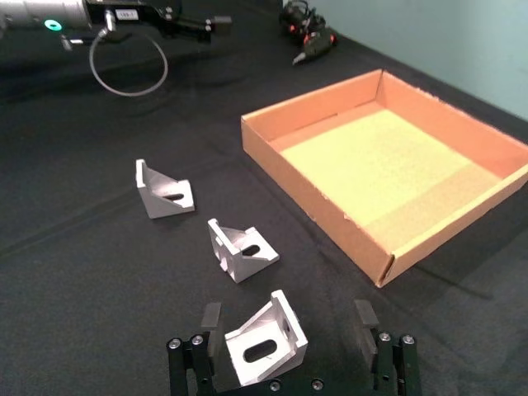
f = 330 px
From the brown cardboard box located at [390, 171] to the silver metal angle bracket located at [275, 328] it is 20.6 cm.
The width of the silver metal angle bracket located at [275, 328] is 3.6 cm.
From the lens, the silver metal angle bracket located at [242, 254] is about 22.3 cm away.
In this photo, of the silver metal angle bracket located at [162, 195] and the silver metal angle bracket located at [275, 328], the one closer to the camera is the silver metal angle bracket located at [275, 328].
